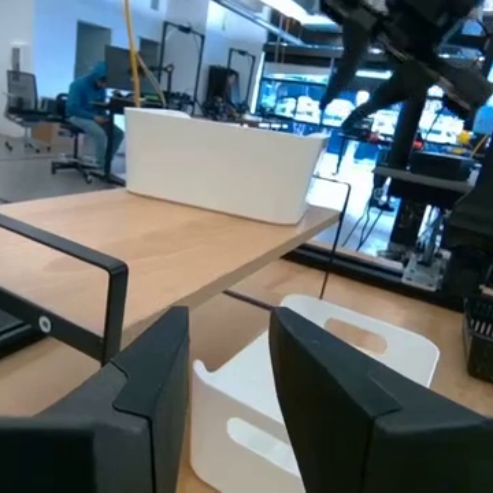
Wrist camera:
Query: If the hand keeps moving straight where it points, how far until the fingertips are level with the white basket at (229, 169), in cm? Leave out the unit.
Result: 32
